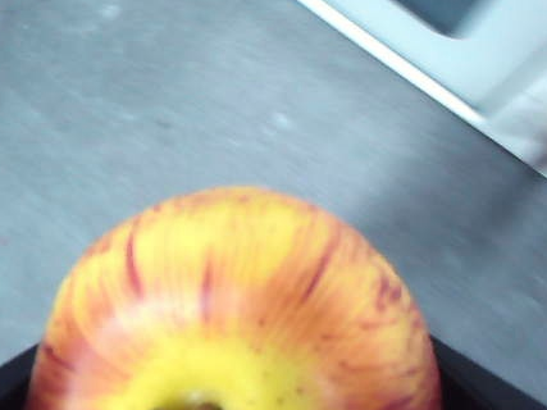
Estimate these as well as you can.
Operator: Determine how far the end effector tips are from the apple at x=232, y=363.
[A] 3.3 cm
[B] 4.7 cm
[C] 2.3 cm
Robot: B
